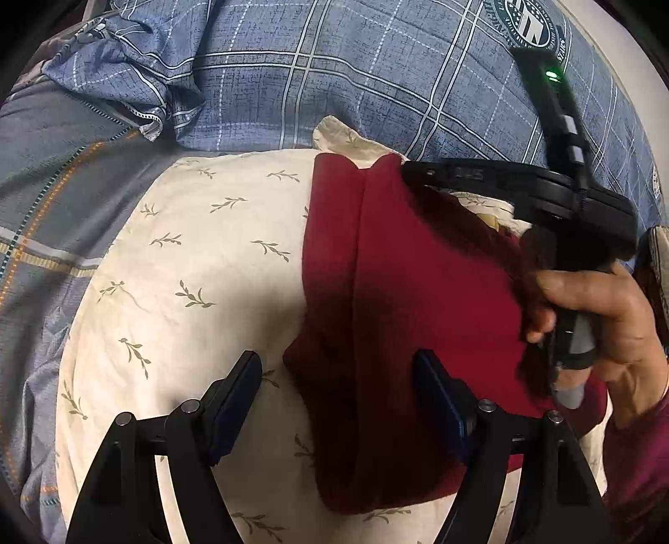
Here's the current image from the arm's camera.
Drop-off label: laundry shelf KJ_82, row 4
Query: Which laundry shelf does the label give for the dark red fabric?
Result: The label gives laundry shelf KJ_82.
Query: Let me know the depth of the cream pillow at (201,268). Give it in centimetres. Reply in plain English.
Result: 13.3 centimeters from the camera.
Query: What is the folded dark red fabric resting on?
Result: It is resting on a cream fabric printed with small leafy sprigs.
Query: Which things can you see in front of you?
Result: Dark red fabric, cream sprigged fabric, blue checked fabric, grey striped fabric, a hand holding a black device
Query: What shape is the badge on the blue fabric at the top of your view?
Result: The badge is round.
